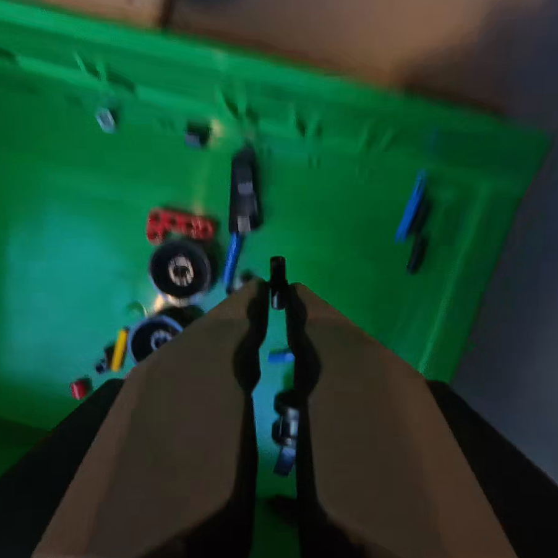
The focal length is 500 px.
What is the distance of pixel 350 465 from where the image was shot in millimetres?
75

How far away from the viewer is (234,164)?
23.6 centimetres

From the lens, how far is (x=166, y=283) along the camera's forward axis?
241 mm

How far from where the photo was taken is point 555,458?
0.24 metres

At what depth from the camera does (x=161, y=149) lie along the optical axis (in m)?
0.24

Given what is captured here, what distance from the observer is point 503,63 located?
22.2 centimetres

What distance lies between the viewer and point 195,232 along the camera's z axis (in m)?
0.24

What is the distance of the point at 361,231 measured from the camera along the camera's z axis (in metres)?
0.24

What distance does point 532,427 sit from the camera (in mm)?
242
